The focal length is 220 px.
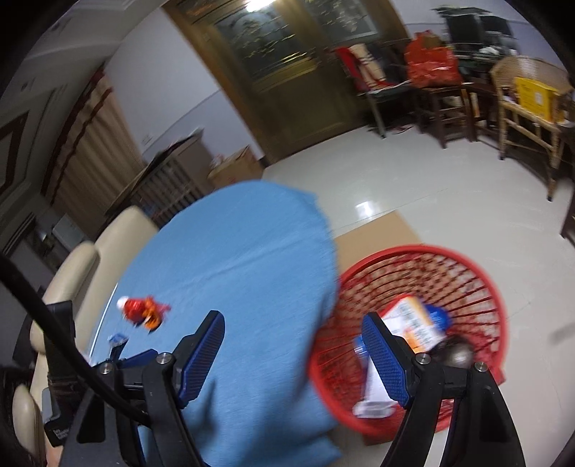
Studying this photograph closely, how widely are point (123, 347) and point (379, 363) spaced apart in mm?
534

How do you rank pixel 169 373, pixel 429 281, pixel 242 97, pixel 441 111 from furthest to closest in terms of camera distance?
pixel 242 97
pixel 441 111
pixel 429 281
pixel 169 373

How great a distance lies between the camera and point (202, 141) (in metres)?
2.268

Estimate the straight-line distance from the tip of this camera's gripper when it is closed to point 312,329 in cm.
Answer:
10.6

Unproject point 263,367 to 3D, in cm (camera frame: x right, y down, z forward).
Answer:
(-2.7, 11.6, 20.1)

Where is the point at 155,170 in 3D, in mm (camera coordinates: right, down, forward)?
(-1354, -824, 1804)

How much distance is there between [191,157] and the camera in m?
1.981

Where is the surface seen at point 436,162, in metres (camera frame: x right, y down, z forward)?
(1.014, -0.624, 1.192)

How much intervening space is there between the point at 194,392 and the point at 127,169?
3.467 metres

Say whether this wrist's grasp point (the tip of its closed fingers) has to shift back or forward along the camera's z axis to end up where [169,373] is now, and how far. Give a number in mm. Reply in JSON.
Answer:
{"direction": "back", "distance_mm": 64}

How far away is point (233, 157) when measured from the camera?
224.2 cm

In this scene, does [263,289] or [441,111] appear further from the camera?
[441,111]

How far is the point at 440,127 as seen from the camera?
1152 mm

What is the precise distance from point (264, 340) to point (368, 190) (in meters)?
1.338

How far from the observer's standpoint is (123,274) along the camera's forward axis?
722 millimetres

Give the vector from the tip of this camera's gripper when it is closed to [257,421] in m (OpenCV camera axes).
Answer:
(-0.031, 0.120, 0.030)

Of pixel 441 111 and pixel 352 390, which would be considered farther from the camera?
pixel 441 111

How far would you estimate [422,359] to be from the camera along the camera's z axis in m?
0.068

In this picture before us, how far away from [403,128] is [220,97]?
1970 mm

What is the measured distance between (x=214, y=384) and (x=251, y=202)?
39.1cm

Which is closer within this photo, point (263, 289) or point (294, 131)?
point (263, 289)

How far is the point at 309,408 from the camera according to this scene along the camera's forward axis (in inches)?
7.69

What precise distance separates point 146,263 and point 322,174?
154.6 cm

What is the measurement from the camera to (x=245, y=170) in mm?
2119

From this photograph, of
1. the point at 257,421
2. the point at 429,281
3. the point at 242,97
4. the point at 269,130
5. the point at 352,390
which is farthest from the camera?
the point at 269,130

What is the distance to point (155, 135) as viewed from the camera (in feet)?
6.980

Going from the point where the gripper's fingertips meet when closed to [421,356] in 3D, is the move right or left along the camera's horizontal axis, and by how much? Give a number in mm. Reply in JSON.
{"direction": "right", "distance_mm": 51}
